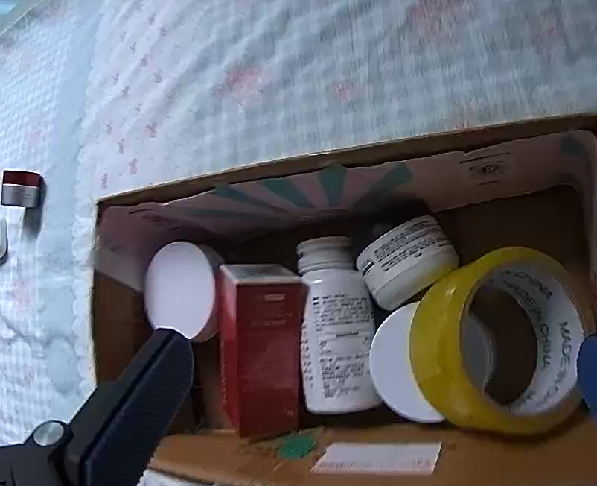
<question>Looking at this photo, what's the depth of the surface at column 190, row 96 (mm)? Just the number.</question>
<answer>407</answer>
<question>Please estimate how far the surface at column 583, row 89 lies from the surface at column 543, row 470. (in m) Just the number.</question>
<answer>0.238</answer>
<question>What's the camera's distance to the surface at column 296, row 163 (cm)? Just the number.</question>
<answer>23.2</answer>
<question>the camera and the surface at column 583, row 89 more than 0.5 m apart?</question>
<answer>No</answer>
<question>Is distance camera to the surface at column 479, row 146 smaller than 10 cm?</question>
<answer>No</answer>
